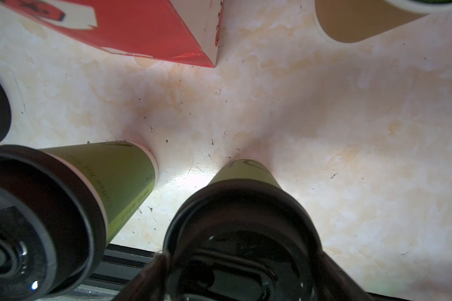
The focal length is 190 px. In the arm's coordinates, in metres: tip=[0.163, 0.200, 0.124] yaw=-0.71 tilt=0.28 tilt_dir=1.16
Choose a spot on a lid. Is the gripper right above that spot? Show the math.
Lid: at (240, 282)
Going straight down, the gripper lands at: (237, 262)
Error right in the image ≈ 0.003 m
Error up in the image ≈ -0.002 m
Image right, in the arm's axes = (cos(yaw), sin(yaw)) = (cos(-0.71), sin(-0.71)) = (0.758, -0.652)
Image up, in the arm's axes = (-sin(yaw), cos(yaw)) = (0.652, 0.758)
Move = error right * image right + error up * image up = 0.003 * (0.758, -0.652) + (-0.002) * (0.652, 0.758) = (0.001, -0.003) m
New position = tip + move = (0.163, 0.200) + (0.001, -0.003) = (0.164, 0.197) m
Length of the move = sqrt(0.001^2 + (-0.003)^2) = 0.003 m
Lined up (within 0.02 m)? 0.003 < 0.02, so yes
